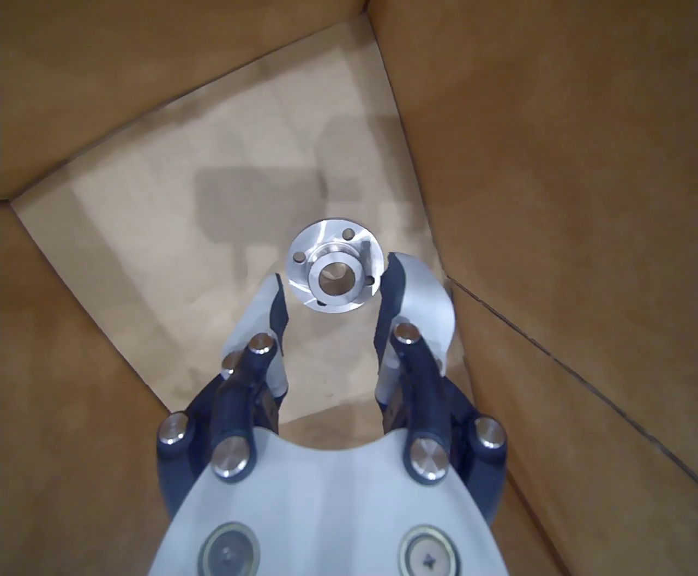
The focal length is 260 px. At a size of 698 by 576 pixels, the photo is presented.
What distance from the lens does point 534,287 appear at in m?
0.081

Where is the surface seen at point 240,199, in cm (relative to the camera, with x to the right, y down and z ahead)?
(-5.2, -4.3, 13.8)

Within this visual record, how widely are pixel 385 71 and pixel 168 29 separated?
90mm

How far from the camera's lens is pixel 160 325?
16.4cm

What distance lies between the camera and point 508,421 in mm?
148

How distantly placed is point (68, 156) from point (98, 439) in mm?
153

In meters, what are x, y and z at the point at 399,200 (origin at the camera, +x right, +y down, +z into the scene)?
(0.033, -0.044, 0.141)

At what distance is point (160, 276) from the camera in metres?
0.152

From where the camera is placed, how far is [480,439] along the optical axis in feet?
0.215

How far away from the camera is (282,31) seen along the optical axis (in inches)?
3.98

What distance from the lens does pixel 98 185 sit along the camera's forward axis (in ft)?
0.430

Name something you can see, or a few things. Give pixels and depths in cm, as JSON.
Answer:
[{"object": "round silver metal flange", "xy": [332, 271], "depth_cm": 15.4}]

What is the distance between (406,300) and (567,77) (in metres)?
0.074

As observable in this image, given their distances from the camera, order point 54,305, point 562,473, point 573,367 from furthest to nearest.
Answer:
point 54,305
point 562,473
point 573,367

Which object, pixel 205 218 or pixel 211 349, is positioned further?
pixel 211 349

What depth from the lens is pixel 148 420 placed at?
0.172 metres

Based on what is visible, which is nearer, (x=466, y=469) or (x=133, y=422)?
(x=466, y=469)

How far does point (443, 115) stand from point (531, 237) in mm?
53
